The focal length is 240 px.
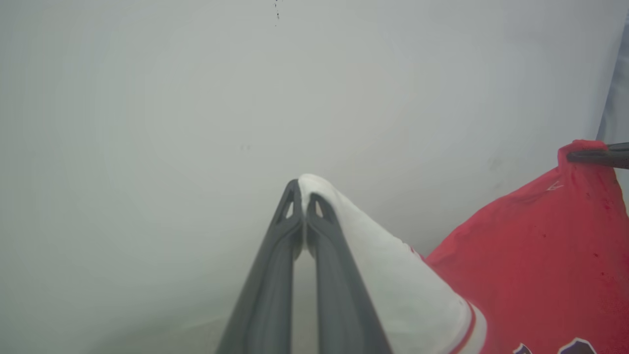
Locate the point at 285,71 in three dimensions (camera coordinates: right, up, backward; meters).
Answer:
(-0.058, 0.201, -0.493)

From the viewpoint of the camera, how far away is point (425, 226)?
677mm

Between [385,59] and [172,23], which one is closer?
[172,23]

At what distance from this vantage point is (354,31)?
0.504m

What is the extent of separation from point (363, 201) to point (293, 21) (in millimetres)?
431

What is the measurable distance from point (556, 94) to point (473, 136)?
31.7 centimetres

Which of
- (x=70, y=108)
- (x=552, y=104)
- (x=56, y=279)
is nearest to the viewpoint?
(x=70, y=108)

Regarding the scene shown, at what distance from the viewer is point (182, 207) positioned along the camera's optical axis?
510mm

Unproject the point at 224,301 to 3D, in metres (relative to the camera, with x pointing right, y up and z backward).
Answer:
(-0.220, -0.327, -0.583)

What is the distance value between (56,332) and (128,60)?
651 mm

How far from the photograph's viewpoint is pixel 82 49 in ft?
1.319

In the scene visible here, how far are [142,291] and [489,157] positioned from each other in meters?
0.958

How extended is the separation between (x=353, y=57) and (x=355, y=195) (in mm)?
318

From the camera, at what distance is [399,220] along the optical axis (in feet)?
2.129

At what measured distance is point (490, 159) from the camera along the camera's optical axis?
2.207 ft

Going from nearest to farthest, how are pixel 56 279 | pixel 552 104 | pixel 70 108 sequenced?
pixel 70 108 → pixel 56 279 → pixel 552 104

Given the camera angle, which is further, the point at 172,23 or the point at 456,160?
the point at 456,160

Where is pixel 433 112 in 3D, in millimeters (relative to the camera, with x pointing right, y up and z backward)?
(298, 139, -594)

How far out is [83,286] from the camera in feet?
1.648

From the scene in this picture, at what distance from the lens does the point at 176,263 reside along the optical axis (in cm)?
53.7

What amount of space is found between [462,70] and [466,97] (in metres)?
0.067

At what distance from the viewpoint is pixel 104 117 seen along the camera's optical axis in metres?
0.435

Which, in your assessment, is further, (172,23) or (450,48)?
(450,48)
